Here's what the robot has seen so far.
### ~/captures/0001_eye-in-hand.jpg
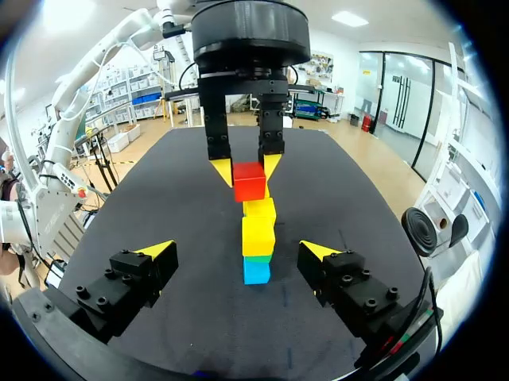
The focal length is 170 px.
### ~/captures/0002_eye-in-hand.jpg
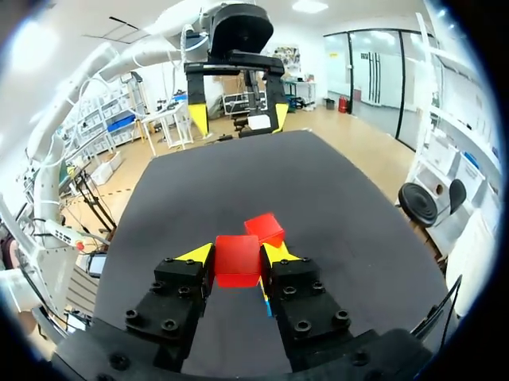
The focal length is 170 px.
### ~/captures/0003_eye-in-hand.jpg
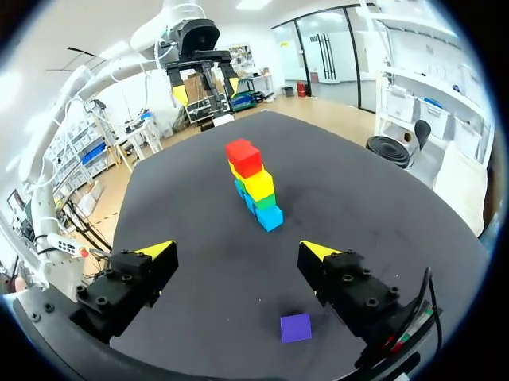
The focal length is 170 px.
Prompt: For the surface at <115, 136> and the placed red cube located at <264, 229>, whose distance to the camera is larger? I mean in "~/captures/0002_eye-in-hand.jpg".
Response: surface at <115, 136>

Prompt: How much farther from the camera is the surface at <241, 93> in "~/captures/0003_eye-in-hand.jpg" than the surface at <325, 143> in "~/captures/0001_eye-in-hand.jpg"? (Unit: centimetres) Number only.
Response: 334.0

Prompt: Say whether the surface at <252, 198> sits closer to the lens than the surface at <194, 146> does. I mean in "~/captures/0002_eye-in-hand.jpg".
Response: yes

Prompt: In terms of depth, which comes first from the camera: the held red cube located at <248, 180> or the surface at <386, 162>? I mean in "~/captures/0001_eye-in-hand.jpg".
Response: held red cube located at <248, 180>

